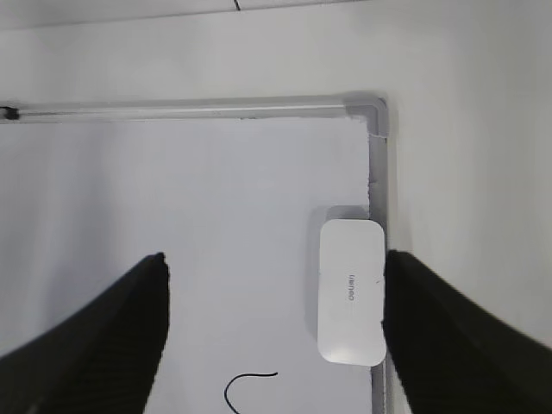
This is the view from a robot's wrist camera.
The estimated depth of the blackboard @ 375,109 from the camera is 18 inches.
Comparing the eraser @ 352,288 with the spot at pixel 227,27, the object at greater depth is the spot at pixel 227,27.
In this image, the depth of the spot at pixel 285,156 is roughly 18 inches.
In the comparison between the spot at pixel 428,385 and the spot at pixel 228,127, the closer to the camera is the spot at pixel 428,385.
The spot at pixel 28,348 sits 3 inches from the camera.
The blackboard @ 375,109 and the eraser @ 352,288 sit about 7 inches from each other.
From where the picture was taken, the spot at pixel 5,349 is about 19 inches away.
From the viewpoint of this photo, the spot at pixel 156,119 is 20 inches away.
